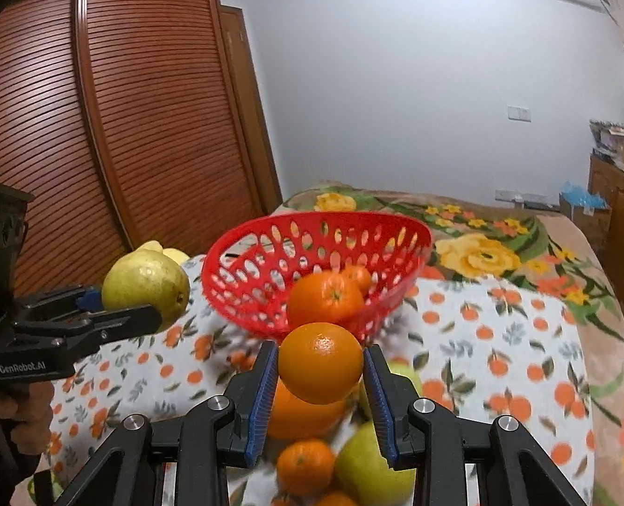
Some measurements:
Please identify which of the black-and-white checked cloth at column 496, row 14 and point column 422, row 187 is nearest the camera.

I'd need a view that shows the black-and-white checked cloth, and this one doesn't.

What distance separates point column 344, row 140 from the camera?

212.4 centimetres

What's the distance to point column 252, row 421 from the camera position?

7.1 centimetres

